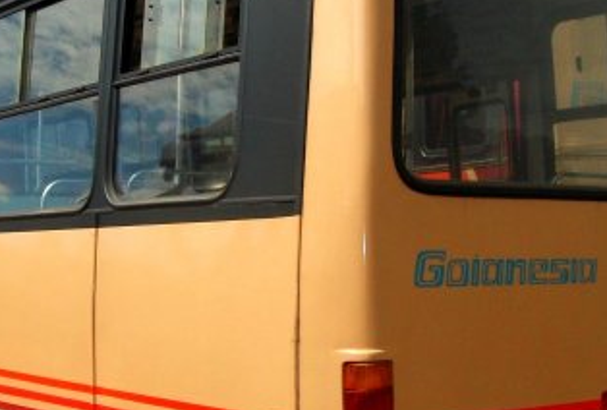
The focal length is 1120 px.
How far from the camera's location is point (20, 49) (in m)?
5.12

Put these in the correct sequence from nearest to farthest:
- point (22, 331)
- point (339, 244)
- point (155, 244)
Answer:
point (339, 244), point (155, 244), point (22, 331)

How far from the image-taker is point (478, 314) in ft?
12.0

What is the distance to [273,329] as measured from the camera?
356 centimetres

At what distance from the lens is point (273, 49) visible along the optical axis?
12.2 feet

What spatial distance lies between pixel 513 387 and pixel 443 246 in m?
0.56

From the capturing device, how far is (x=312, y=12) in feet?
11.8

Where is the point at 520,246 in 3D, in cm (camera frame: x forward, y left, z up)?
(378, -73, -14)

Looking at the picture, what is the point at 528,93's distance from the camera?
4.06 meters

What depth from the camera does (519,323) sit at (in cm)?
375

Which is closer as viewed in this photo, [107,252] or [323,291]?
[323,291]

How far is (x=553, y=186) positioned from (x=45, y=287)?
84.6 inches

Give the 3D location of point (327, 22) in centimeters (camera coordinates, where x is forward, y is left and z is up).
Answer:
(356, -8, 58)

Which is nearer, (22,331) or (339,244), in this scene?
(339,244)

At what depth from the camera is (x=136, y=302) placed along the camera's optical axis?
4118 millimetres

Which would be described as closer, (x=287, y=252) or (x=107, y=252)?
(x=287, y=252)

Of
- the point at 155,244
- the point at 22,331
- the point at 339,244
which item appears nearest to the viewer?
the point at 339,244

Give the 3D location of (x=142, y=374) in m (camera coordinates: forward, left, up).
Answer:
(4.06, 0.59, -0.62)

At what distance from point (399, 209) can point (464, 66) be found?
678mm

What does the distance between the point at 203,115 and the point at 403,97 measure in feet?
2.58

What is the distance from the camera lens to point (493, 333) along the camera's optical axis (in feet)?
12.1

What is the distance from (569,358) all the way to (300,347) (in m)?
1.02

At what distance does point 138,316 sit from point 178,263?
1.00 ft
